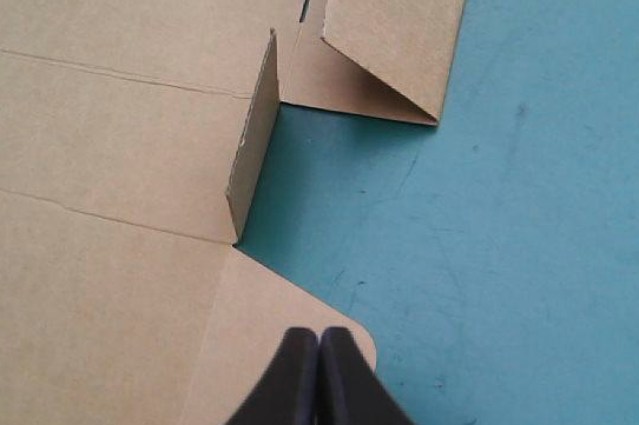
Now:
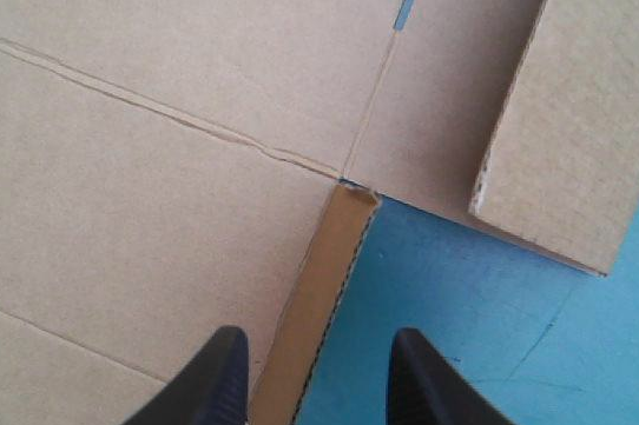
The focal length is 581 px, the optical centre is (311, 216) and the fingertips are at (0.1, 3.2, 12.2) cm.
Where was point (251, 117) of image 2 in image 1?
[224, 79]
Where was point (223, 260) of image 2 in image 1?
[214, 158]
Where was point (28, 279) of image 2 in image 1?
[96, 190]
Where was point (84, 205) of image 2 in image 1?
[127, 142]
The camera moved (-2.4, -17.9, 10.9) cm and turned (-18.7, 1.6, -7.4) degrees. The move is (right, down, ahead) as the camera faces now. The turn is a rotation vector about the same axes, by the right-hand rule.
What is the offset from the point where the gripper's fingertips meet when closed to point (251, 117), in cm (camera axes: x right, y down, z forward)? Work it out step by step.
In image 1: (224, 79)
Lens distortion: small
With the camera's turn undone = (224, 79) rotated by (18.7, -1.6, 7.4) degrees = (228, -161)
Parallax in y = -161 - 117 = -278 px
Pixels from centre = -161 - 216 = -377 px
Depth = (focal length * move down - pixels from centre * move ahead) / parallax = (581 * (-17.9) - (-377) * 10.9) / (-278) = (-10399.9 - (-4109.3)) / (-278) = -6290.6 / (-278) = 22.6 cm
Right of the camera = (x - centre x) * depth / focal length = (251 - 311) * 22.6 / 581 = -2.3 cm
Down from the camera = (y - centre y) * depth / focal length = (117 - 216) * 22.6 / 581 = -3.9 cm
Offset = (right, down, depth) - fingertips = (-2.3, -3.9, 22.6) - (0.1, 3.2, 12.2) = (-2.4, -7.1, 10.4) cm
Would the fingertips close on that exact spot? no
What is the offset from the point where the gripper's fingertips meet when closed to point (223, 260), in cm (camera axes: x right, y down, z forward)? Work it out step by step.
In image 1: (214, 158)
Lens distortion: small
With the camera's turn undone = (214, 158) rotated by (18.7, -1.6, 7.4) degrees = (209, -63)
Parallax in y = -63 - 260 = -323 px
Pixels from centre = -63 - 216 = -279 px
Depth = (focal length * move down - pixels from centre * move ahead) / parallax = (581 * (-17.9) - (-279) * 10.9) / (-323) = (-10399.9 - (-3041.1)) / (-323) = -7358.8 / (-323) = 22.8 cm
Right of the camera = (x - centre x) * depth / focal length = (223 - 311) * 22.8 / 581 = -3.5 cm
Down from the camera = (y - centre y) * depth / focal length = (260 - 216) * 22.8 / 581 = 1.7 cm
Offset = (right, down, depth) - fingertips = (-3.5, 1.7, 22.8) - (0.1, 3.2, 12.2) = (-3.6, -1.5, 10.6) cm
Would the fingertips close on that exact spot? no
